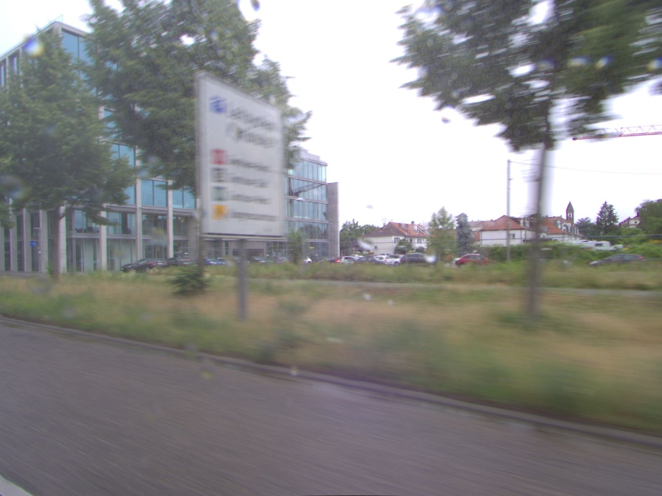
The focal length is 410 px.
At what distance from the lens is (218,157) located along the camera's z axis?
26.6 ft

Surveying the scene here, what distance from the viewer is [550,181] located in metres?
7.70

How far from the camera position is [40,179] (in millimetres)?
17351

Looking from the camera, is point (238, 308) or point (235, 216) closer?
point (235, 216)

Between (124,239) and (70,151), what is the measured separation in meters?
37.5

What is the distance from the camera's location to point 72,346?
24.0 ft

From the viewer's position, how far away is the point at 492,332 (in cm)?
733

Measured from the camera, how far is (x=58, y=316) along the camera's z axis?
9585 mm

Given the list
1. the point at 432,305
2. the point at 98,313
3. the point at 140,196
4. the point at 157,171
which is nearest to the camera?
the point at 98,313

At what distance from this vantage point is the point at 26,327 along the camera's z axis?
30.4 ft

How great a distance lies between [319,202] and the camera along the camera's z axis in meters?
74.6

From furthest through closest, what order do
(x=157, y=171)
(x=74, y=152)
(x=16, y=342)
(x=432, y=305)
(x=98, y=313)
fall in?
(x=74, y=152), (x=157, y=171), (x=432, y=305), (x=98, y=313), (x=16, y=342)

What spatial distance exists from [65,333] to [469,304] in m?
9.22

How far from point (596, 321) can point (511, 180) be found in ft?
92.0

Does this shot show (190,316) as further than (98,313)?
No

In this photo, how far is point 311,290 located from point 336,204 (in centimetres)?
6548

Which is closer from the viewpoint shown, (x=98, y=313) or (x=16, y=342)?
(x=16, y=342)

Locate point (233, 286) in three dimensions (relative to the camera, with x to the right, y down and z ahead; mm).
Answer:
(-3899, 1486, 16519)

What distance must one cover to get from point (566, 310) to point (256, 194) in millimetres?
7452

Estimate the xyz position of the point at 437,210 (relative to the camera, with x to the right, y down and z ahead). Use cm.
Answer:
(997, -333, 3739)

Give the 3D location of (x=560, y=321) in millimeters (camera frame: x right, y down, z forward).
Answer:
(4444, 1367, 7634)

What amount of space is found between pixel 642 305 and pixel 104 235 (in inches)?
1941

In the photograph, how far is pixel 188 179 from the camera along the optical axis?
13.4 m
